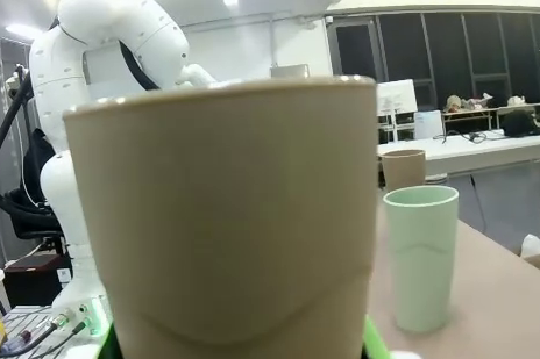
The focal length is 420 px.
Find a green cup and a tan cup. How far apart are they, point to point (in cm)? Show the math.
Green cup: at (420, 212), depth: about 38.6 cm
Tan cup: at (229, 196), depth: about 6.6 cm
Gap in the image plane: about 21.2 cm
Depth gap = 38.6 - 6.6 = 32.0 cm
Straight-line distance = sqrt(gap in the image plane^2 + depth gap^2) = sqrt(21.2^2 + 32.0^2) = 38.4 cm
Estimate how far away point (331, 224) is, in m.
0.072
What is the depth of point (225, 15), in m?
5.470
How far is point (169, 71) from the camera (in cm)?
82.8
